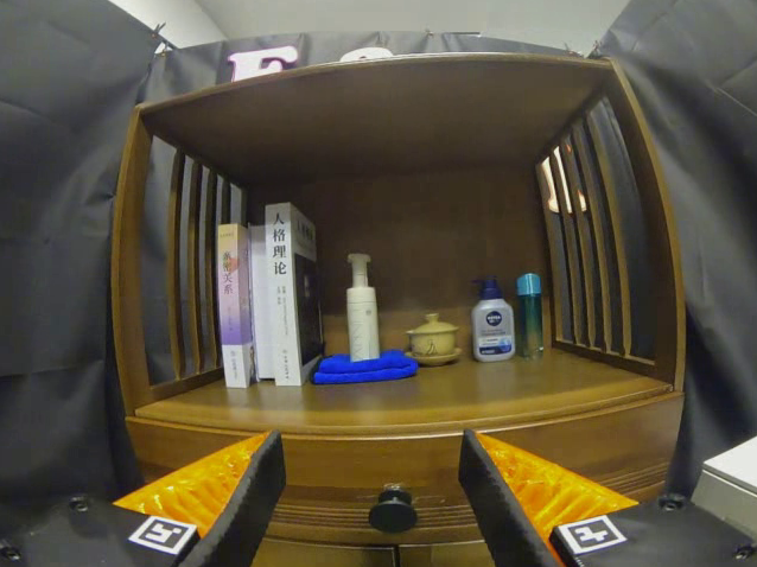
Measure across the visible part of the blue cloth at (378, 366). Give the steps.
Physical size ≈ 12.7 cm
Edges: (316, 371), (417, 363)
Apparent size = √((417 − 316)² + (371 − 363)²) = 101 px
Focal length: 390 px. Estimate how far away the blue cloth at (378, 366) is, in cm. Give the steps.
Depth = focal length × physical size ÷ apparent size = 390 × 12.7 ÷ 101 = 49.0 cm
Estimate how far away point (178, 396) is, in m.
0.388
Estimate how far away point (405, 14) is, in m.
1.536
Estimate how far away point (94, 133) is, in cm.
80.0
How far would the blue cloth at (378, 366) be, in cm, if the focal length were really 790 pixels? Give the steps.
Depth = focal length × physical size ÷ apparent size = 790 × 12.7 ÷ 101 = 99.3 cm
